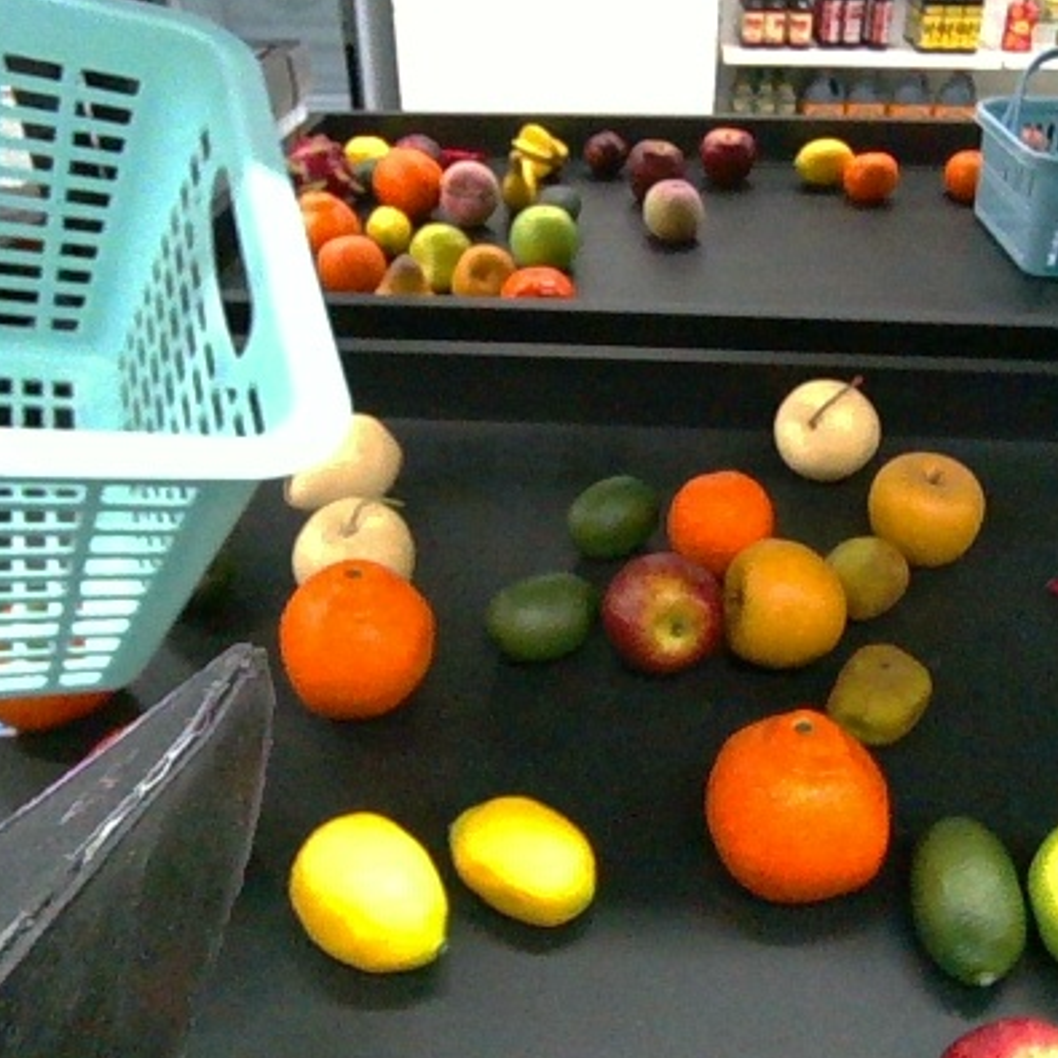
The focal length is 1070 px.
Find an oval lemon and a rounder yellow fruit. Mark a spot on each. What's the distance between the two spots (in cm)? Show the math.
Oval lemon: pixel (523, 855), depth ~ 54.3 cm
Rounder yellow fruit: pixel (368, 887), depth ~ 51.5 cm
Difference in the image plane ~ 7.3 cm
Depth difference = 54.3 - 51.5 = 2.8 cm
Distance = sqrt(difference in the image plane**2 + depth difference**2) = sqrt(7.3**2 + 2.8**2) = 7.8 cm
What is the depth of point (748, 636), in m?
0.684
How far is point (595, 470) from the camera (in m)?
0.907
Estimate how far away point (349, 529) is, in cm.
73.3
